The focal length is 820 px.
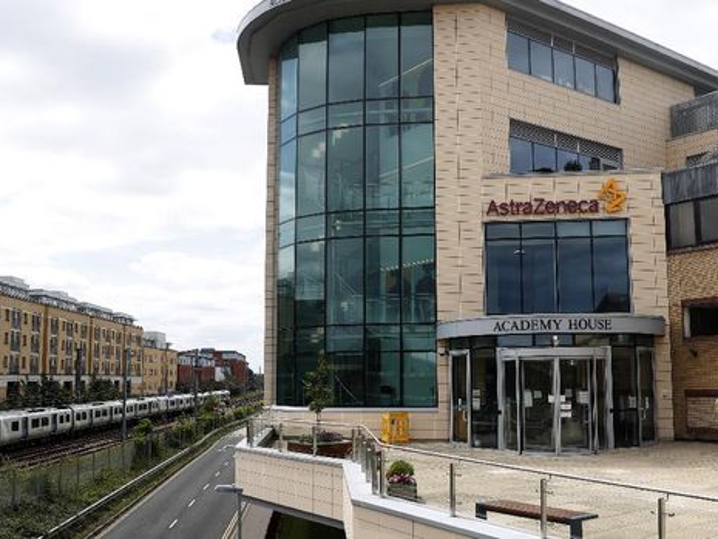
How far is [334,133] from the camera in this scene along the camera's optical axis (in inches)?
1259

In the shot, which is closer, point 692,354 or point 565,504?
point 565,504

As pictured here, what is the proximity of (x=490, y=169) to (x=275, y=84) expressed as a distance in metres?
11.5

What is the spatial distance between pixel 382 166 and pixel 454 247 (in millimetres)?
4280

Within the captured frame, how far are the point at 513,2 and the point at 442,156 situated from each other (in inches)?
274

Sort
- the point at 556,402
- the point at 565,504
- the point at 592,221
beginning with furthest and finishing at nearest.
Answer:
1. the point at 592,221
2. the point at 556,402
3. the point at 565,504

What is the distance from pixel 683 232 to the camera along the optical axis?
98.8 feet

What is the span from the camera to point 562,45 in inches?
1374

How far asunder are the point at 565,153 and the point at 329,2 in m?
11.5

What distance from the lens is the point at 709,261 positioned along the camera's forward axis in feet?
96.1

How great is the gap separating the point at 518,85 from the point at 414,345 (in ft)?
36.7

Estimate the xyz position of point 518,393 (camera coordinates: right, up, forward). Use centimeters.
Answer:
(481, -374, 2506)

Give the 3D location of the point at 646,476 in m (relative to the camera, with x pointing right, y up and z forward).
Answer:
(6.41, -4.63, 18.60)

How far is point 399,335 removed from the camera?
30022 mm

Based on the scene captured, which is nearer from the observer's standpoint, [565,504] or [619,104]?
[565,504]

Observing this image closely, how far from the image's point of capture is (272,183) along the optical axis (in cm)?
3597

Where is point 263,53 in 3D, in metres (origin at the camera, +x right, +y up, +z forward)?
(-4.32, 9.76, 36.86)

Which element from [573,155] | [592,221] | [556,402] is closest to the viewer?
[556,402]

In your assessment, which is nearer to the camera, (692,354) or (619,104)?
(692,354)

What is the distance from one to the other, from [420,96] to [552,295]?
356 inches

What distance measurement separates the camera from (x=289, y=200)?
33381 mm

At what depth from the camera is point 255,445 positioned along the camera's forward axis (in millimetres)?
21485

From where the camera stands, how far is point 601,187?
96.7ft
